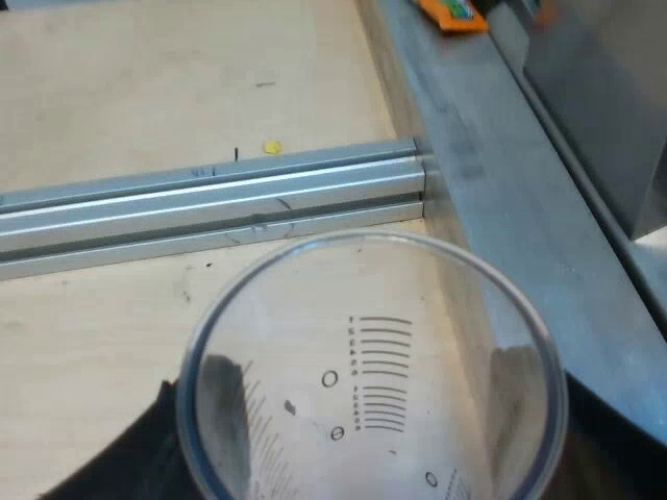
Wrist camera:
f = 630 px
I want to know how far the surface at column 122, row 199 is from the camera.
The surface at column 122, row 199 has a depth from the camera of 293 mm.
Would the surface at column 118, row 54 be farther from the viewpoint than the surface at column 40, row 230?
Yes
Say the depth of the surface at column 162, row 54.
The camera is separated from the surface at column 162, row 54 by 431 mm.
Estimate the distance between the camera and the surface at column 359, row 165.
The surface at column 359, row 165 appears at a camera distance of 300 mm.
Next, the distance between the surface at column 118, row 54 and the surface at column 40, row 230.
Going straight from the surface at column 118, row 54 to the surface at column 40, row 230 covers 198 mm.
Need depth of the surface at column 190, row 227 from the camera.
Seen from the camera, the surface at column 190, row 227 lies at a depth of 300 mm.
How far into the scene is the surface at column 140, row 229, counting from the camera?
The camera depth at the surface at column 140, row 229 is 292 mm.
